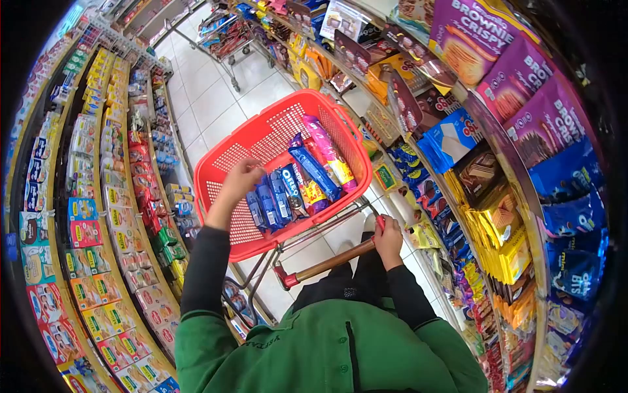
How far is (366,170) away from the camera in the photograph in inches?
14.45

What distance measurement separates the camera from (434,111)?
37.2 centimetres

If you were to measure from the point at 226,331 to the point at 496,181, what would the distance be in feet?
1.95

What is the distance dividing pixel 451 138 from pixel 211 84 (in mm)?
1674

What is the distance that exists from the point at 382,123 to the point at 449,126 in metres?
0.30

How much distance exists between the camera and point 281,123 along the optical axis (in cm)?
49.4

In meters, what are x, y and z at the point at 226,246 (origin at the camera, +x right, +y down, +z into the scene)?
(-0.149, 0.080, 0.313)

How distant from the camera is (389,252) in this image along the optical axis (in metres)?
0.42

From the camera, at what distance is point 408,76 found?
1.288ft

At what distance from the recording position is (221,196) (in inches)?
12.14

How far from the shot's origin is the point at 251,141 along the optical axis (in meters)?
0.50

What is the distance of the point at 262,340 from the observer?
0.23 metres

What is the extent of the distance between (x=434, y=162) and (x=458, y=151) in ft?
0.22

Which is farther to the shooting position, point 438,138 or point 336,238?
point 336,238

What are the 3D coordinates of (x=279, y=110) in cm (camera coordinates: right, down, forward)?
(-8.4, -21.3, 44.9)

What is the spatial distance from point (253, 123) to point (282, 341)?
1.478ft

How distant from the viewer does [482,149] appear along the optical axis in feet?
1.05

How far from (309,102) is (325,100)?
72 mm

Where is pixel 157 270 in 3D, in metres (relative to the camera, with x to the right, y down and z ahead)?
(-0.697, 0.321, 0.655)
